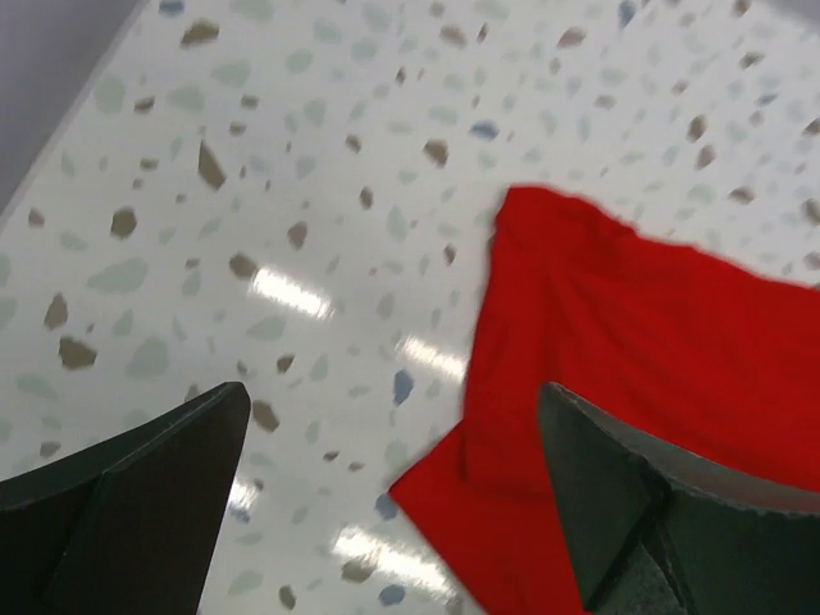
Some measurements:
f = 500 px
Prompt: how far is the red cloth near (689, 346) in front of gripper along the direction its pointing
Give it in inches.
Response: Roughly 5.0 in ahead of the tips.

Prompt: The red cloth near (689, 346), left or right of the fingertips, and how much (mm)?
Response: 196 mm right.

